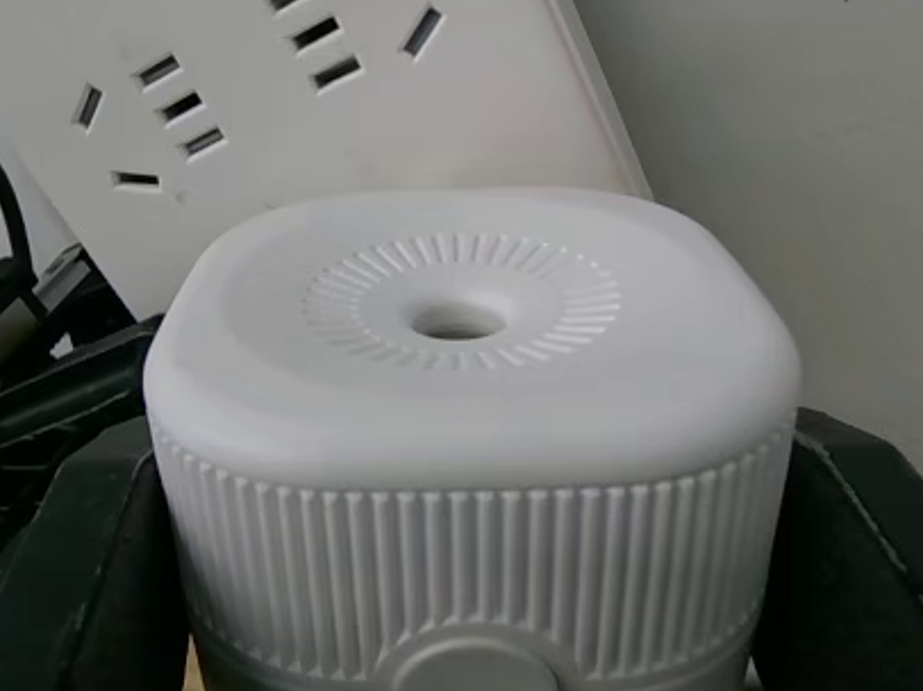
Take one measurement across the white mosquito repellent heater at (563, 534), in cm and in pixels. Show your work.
Real size ≈ 4.9 cm
Edge pixels: (176, 534), (774, 534)
Apparent size = 774 - 176 = 598 px
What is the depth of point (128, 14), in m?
0.13
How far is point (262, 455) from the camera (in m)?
0.07
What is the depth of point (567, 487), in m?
0.06
